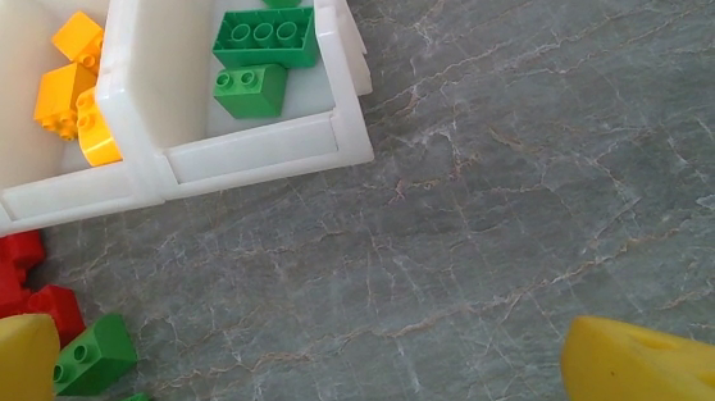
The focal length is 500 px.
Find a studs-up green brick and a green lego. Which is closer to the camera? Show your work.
Studs-up green brick: at (101, 354), depth ~ 25.1 cm
Green lego: at (249, 91), depth ~ 28.3 cm
Compare the depths: 25.1 < 28.3
Answer: studs-up green brick
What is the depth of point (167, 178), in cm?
26.9
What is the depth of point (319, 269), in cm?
25.8
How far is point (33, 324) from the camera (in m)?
0.086
